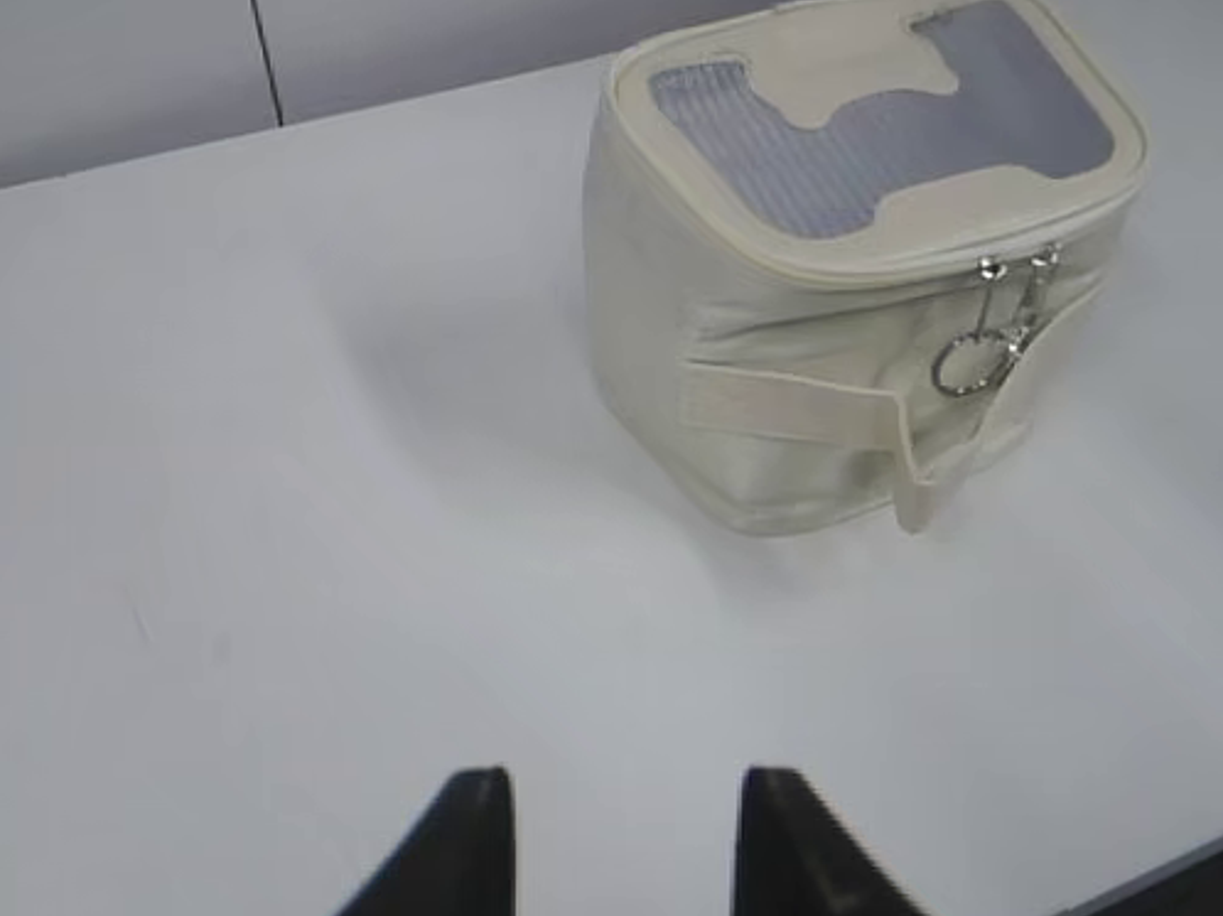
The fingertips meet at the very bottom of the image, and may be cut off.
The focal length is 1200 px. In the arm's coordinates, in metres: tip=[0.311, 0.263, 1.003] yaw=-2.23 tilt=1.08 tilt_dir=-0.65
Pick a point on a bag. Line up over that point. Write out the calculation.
Bag: at (855, 197)
Where the gripper would land: below the picture
Gap right in the picture ≈ 0.079 m
Gap up in the picture ≈ 0.291 m
Picture right, in the arm's axes = (cos(yaw), sin(yaw)) = (cos(-2.23), sin(-2.23)) = (-0.612, -0.790)
Picture up, in the arm's axes = (-sin(yaw), cos(yaw)) = (0.790, -0.612)
Move = gap right × picture right + gap up × picture up = 0.079 × (-0.612, -0.790) + 0.291 × (0.790, -0.612) = (0.182, -0.241) m
Target = tip + move = (0.311, 0.263) + (0.182, -0.241) = (0.493, 0.022) m
Length of the move = √(0.182² + (-0.241)²) = 0.302 m
Lined up already (within 0.02 m)? 0.302 ≥ 0.02, so no
